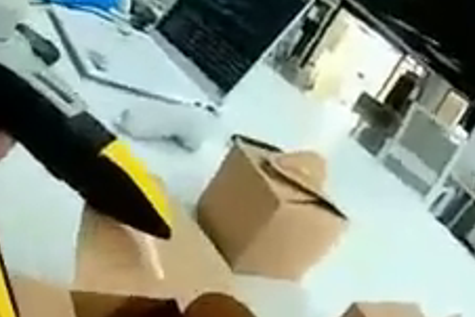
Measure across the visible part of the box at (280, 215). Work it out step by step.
Actual size ≈ 12.8 cm
Endpoints: (215, 177), (331, 245)
Size in pixels = √((331 - 215)² + (245 - 177)²) = 134 px
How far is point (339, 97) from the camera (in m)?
5.289
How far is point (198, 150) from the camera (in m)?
0.569
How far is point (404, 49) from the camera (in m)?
4.914
